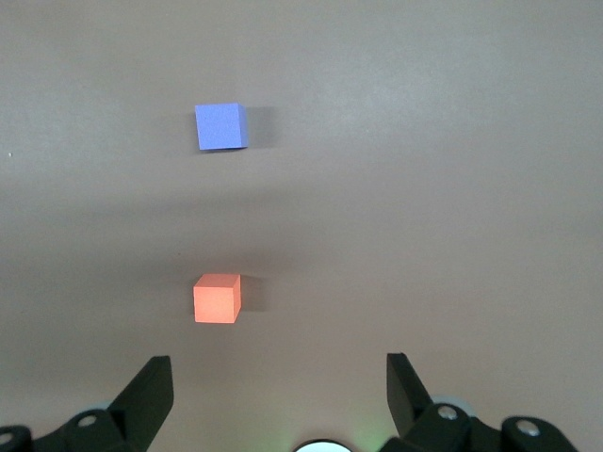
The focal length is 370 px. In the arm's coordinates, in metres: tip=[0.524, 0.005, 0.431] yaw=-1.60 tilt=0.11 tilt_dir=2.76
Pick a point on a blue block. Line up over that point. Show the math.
Blue block: at (220, 121)
Spot straight below the gripper: (304, 205)
Error right in the picture: about -0.112 m
Error up in the picture: about 0.128 m
Picture right, in the arm's axes = (cos(yaw), sin(yaw)) = (cos(-1.60), sin(-1.60)) = (-0.029, -1.000)
Picture up, in the arm's axes = (-sin(yaw), cos(yaw)) = (1.000, -0.029)
Move = error right * picture right + error up * picture up = -0.112 * (-0.029, -1.000) + 0.128 * (1.000, -0.029) = (0.131, 0.108) m
Target = tip + move = (0.524, 0.005) + (0.131, 0.108) = (0.655, 0.113) m
Length of the move = sqrt(0.131^2 + 0.108^2) = 0.170 m
Lined up to begin with (within 0.02 m)? 0.170 >= 0.02, so no
